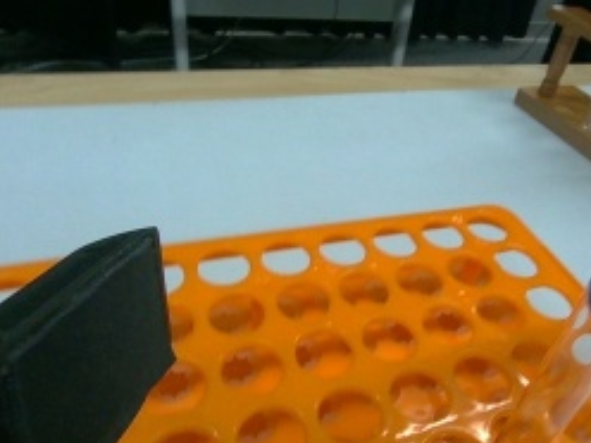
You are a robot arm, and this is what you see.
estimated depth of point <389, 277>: 7.4 inches
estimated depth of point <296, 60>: 82.0 inches
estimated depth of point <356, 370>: 6.2 inches
